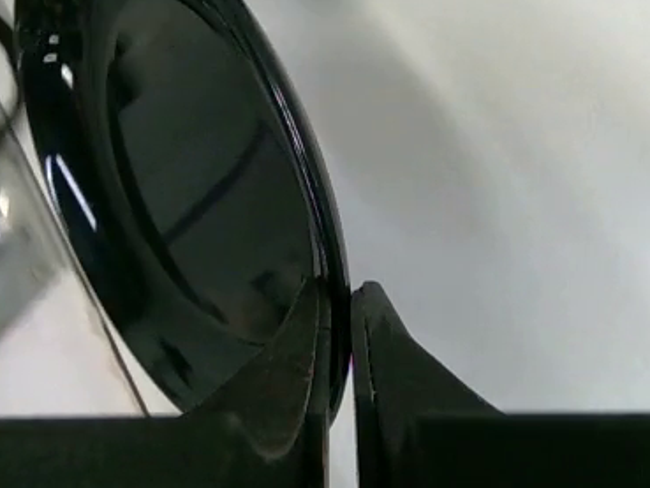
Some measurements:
the depth at the spot at (175, 298)? No need to be exact. Spell it out.
two hundred fifteen millimetres
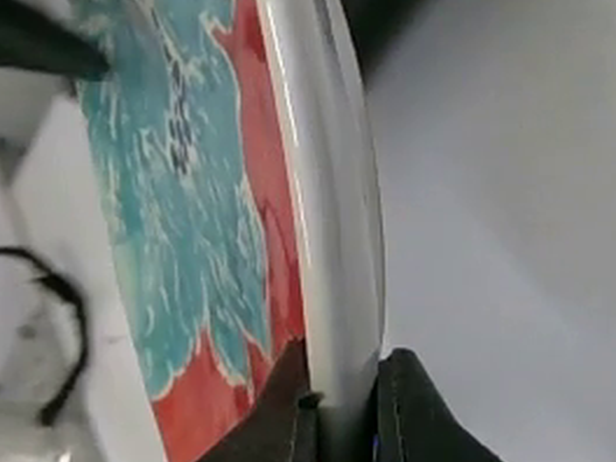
the depth at the spot at (439, 52)? No need to be exact. Spell it out.
four hundred forty millimetres
